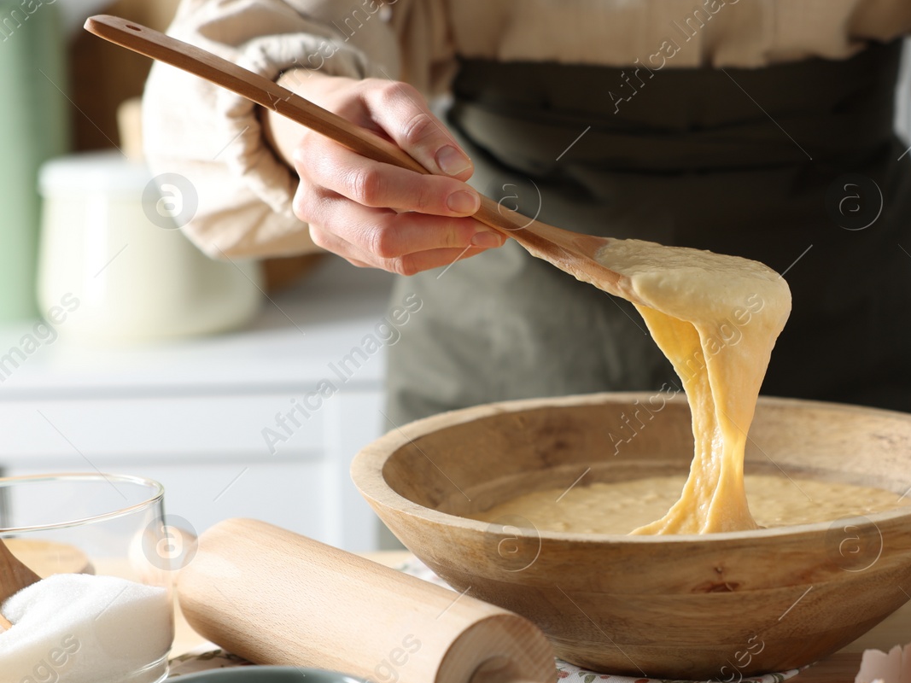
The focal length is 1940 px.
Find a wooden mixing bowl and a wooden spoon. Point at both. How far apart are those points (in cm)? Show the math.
Wooden mixing bowl: pixel (667, 573), depth ≈ 87.7 cm
Wooden spoon: pixel (368, 147), depth ≈ 96.1 cm
Difference in the image plane ≈ 25.1 cm
Depth difference = 96.1 - 87.7 = 8.4 cm
Total distance = √(difference in the image plane² + depth difference²) = √(25.1² + 8.4²) = 26.5 cm
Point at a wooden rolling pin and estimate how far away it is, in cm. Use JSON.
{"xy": [396, 645], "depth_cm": 85.5}
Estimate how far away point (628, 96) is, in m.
1.27
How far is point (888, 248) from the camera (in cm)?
135.4
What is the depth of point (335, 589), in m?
0.90
